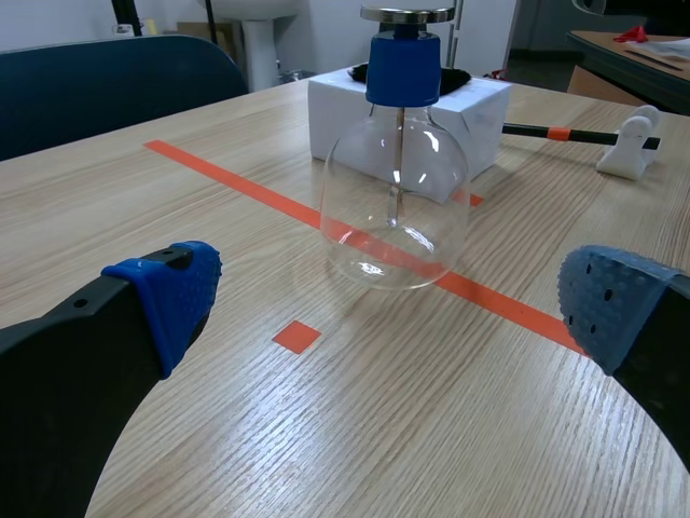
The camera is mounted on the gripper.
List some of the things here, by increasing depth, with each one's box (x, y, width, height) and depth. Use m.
1. clear glass bottle: [321, 8, 149, 281], 0.234 m
2. white box: [308, 69, 202, 110], 0.344 m
3. black fuzzy object: [348, 64, 123, 32], 0.380 m
4. white plastic stand: [596, 106, 65, 74], 0.405 m
5. black rod: [502, 123, 159, 27], 0.463 m
6. dark blue chair: [0, 36, 248, 125], 0.480 m
7. white plastic stand: [242, 19, 36, 73], 2.281 m

